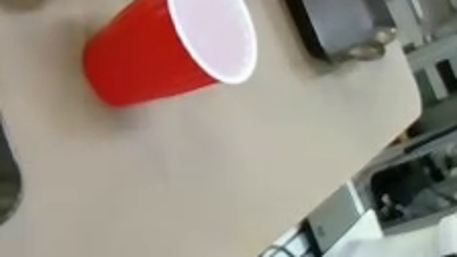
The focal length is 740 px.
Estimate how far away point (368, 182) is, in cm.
271.2
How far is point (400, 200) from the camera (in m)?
2.714
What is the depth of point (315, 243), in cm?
101.2
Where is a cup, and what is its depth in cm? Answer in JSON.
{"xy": [186, 37], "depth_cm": 50.1}
